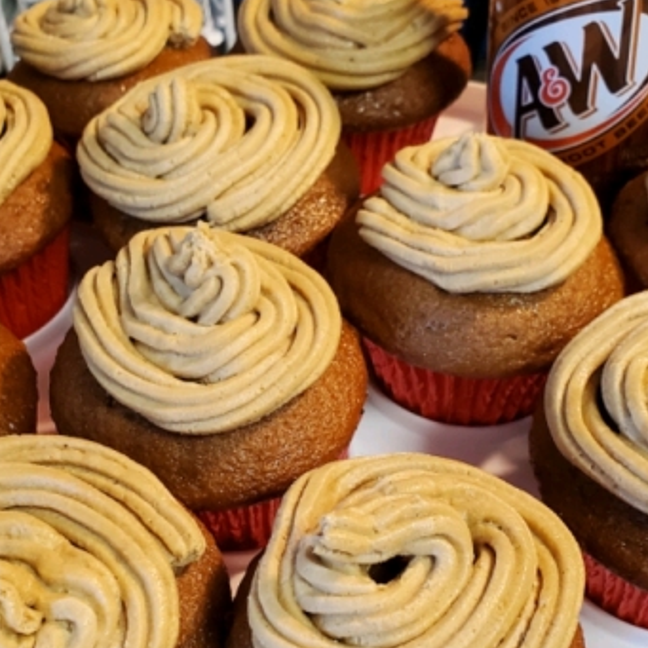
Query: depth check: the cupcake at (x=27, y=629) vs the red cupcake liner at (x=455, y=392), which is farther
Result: red cupcake liner
